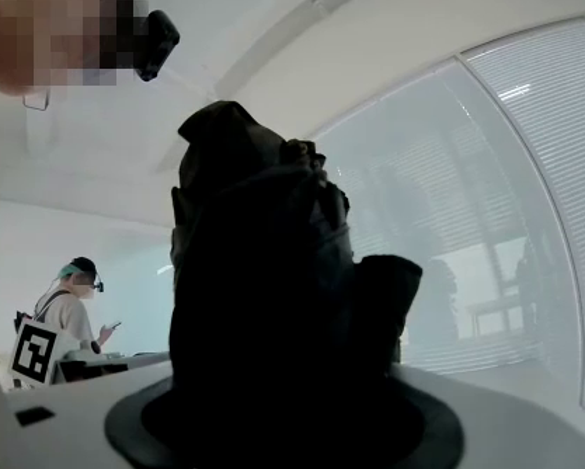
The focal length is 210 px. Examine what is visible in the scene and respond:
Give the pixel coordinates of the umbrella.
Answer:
[257, 274]

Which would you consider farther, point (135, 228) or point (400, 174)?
point (135, 228)

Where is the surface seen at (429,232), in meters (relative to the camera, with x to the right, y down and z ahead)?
(0.647, -0.019, 0.896)

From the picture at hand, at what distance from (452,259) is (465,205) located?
252 millimetres

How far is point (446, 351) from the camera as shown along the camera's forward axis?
29.58 inches

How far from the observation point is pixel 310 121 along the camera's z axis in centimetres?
145.5

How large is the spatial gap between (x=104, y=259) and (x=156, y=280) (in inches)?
25.80

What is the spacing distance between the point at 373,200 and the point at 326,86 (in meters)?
0.987

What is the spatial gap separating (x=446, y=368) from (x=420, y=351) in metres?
0.152

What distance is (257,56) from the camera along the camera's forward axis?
68.22 inches

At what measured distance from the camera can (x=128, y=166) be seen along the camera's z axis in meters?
2.108

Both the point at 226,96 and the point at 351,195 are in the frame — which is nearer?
the point at 351,195

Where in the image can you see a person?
(73,304)

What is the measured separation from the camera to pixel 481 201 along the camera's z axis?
758mm

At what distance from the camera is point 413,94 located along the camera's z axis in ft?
3.306

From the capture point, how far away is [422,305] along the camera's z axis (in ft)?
2.832

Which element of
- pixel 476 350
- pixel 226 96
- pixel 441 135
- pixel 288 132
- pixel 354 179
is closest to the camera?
pixel 476 350

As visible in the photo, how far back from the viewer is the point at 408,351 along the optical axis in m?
0.858

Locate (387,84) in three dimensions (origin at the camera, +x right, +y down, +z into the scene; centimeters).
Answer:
(56.7, -91.6, 108.9)
